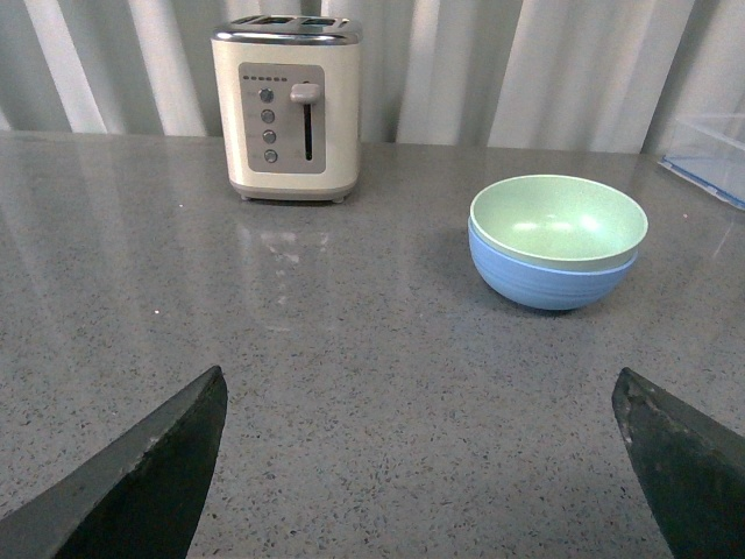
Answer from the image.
Centering the tool tip on the green bowl at (557, 221) calls for a sideways translation of 166 millimetres to the right.
The gap between the jaw tips and the blue bowl at (533, 285) is about 273 millimetres.
The range from the camera to the green bowl at (557, 221) is 438 millimetres.
